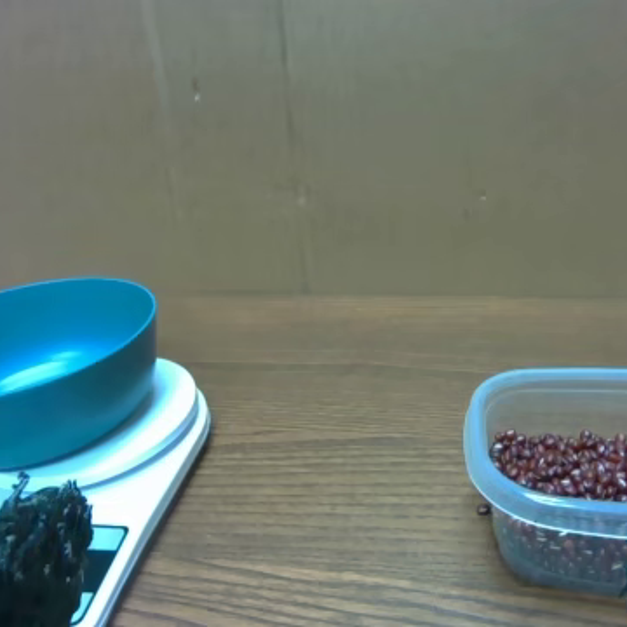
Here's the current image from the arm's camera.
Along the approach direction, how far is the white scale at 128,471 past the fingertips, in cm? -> 20.2 centimeters or so.
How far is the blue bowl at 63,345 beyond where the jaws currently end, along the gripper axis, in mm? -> 314 millimeters or so.
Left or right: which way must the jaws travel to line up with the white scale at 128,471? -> From what I can see, left.
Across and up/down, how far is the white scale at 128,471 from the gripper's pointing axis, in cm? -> The gripper should go 15.0 centimeters to the left and 16.3 centimeters down.
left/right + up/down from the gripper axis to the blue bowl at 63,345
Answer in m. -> Aligning the claw with the blue bowl at 63,345 in the gripper's frame takes 0.241 meters to the left and 0.136 meters down.
